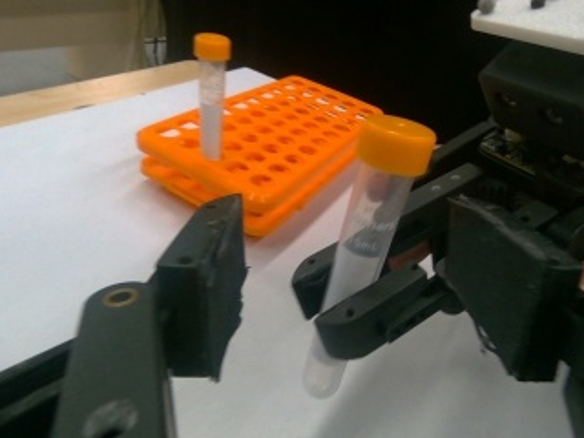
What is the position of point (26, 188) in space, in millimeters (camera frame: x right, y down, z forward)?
(-198, -23, 301)

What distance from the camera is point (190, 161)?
0.28m

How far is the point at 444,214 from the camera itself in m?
0.16

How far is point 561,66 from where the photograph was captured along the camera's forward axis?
12.2cm

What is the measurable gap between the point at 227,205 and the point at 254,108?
295 mm

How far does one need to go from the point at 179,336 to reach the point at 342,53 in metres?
1.19

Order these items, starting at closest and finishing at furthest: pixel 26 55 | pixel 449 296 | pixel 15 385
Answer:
pixel 15 385 < pixel 449 296 < pixel 26 55

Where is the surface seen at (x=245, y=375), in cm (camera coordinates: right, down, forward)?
(-2.5, 8.5, 21.5)

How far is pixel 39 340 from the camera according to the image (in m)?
0.21

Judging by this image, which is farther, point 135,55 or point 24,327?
point 135,55

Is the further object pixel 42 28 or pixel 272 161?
pixel 42 28

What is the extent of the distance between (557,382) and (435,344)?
0.274 feet

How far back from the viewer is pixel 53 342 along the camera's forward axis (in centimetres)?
21.0

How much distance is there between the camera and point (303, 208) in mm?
347

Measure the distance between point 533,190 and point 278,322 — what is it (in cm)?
16.0

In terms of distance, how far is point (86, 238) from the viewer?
0.898ft

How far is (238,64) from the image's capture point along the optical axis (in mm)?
1426
